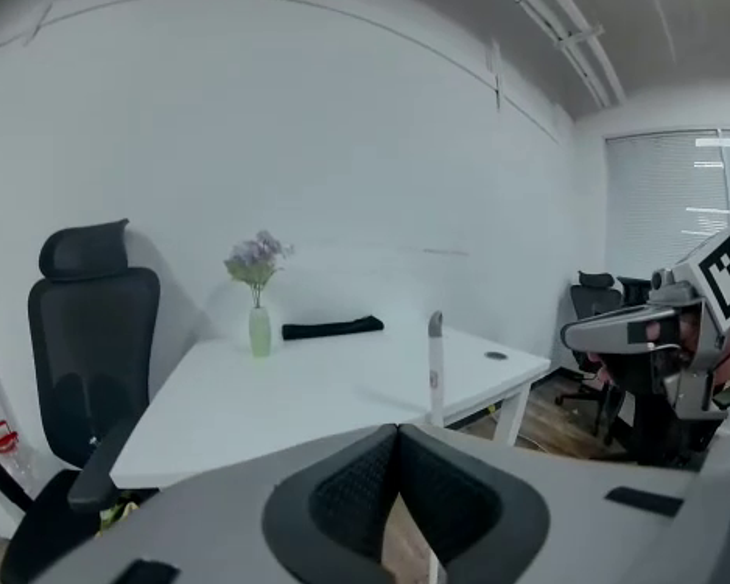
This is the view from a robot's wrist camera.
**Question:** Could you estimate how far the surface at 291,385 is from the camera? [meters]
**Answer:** It's roughly 0.445 m from the lens.

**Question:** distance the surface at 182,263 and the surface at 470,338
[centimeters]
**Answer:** Roughly 97.0 cm in a straight line.

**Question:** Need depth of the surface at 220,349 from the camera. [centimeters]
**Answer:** The surface at 220,349 sits about 63.4 cm away.

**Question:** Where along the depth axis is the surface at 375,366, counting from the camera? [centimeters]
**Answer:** About 53.5 cm from the camera.

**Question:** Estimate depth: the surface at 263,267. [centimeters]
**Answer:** Around 58.3 cm.

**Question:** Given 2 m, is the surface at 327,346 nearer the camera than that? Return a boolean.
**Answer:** True

